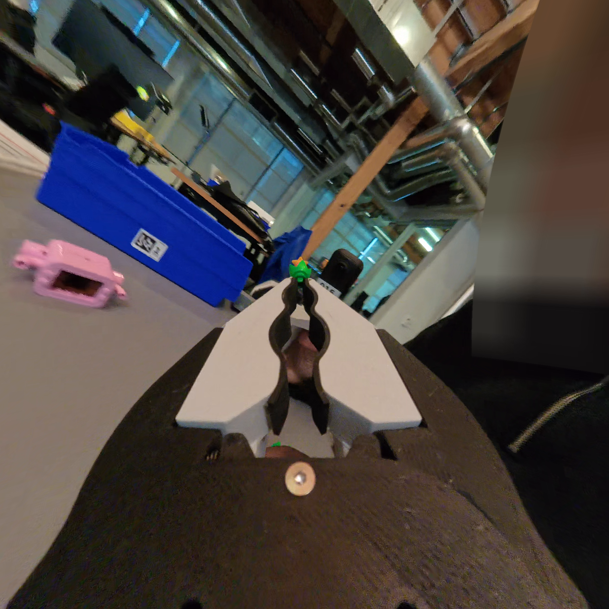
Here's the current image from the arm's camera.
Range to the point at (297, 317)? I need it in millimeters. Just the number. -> 234
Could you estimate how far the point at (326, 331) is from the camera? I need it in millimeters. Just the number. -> 96
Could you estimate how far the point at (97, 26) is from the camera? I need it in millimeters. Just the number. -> 4182
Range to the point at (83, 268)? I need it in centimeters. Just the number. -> 21.8
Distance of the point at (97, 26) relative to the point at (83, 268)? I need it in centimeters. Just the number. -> 680.3
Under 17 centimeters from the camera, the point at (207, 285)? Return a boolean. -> false
